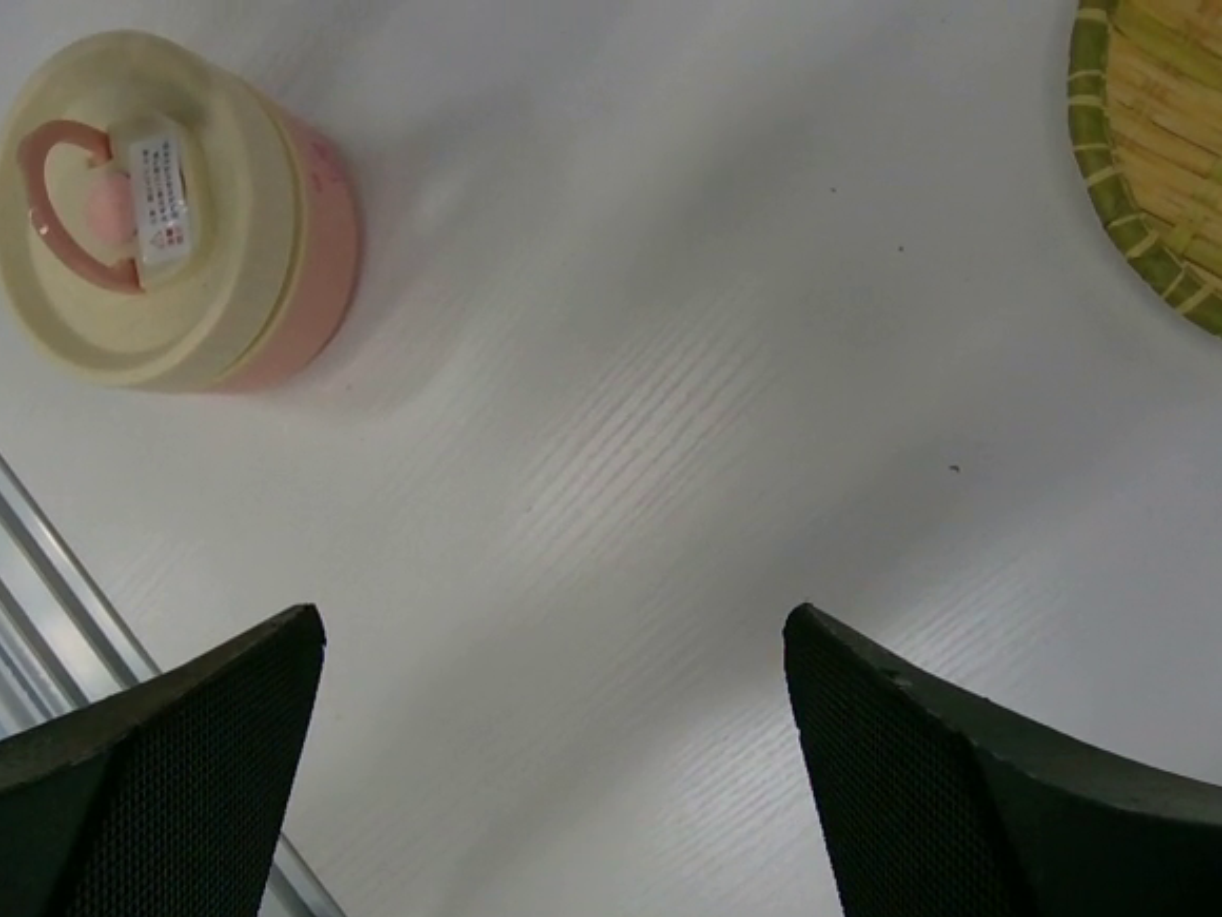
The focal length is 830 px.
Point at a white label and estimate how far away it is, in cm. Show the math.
Pixel: (163, 222)
Edge pixels: (153, 136), (168, 262)
Span in the image = √((168 - 153)² + (262 - 136)²) = 127 px
Physical span ≈ 4.1 cm
Distance = focal length × physical span / span in the image = 830 × 4.1 / 127 = 26.8 cm
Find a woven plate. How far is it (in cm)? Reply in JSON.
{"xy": [1155, 64], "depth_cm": 22.3}
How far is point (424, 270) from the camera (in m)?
0.31
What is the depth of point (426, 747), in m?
0.33
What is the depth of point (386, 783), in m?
0.33
